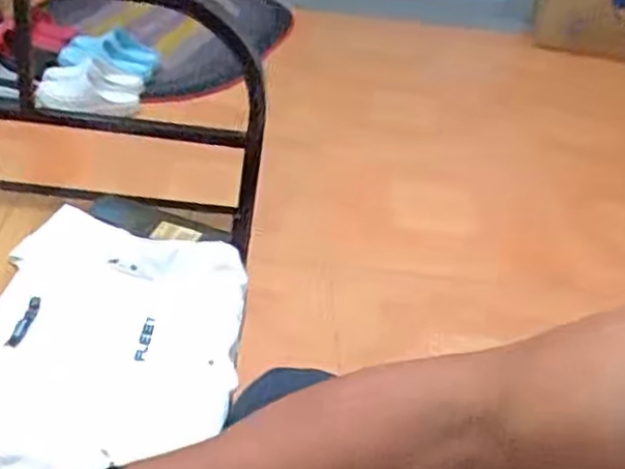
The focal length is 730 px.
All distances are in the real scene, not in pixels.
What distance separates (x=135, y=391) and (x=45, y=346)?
96 mm

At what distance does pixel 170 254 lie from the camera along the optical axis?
0.713 meters

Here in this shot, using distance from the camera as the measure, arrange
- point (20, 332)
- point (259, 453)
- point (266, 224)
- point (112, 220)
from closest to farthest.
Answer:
point (259, 453) < point (20, 332) < point (112, 220) < point (266, 224)

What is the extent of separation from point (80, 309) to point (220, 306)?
13.1 cm

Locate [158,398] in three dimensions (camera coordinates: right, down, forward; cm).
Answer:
(-12.6, 13.4, 58.9)

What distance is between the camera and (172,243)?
72.0cm

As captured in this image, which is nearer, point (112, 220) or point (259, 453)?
point (259, 453)

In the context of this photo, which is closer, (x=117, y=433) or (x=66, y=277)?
(x=117, y=433)

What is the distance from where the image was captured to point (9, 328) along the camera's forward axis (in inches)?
24.46

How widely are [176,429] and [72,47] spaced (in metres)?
1.560

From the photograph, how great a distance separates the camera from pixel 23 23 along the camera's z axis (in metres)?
1.843

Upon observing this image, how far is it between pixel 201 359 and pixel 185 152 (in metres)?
0.301

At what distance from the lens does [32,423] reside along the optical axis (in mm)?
539

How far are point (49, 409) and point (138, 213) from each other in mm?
295

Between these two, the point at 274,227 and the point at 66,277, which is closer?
the point at 66,277

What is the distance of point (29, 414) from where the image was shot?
546 mm

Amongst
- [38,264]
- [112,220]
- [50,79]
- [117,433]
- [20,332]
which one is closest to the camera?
[117,433]

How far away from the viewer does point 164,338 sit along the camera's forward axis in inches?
25.15

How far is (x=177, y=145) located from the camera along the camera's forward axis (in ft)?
2.748

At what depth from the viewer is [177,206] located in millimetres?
831

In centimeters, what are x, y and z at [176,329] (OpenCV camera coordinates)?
(-12.4, 8.6, 65.4)

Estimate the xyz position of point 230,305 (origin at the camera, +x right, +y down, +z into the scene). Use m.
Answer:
(-0.079, 0.068, 0.691)

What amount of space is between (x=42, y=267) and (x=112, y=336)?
0.112m
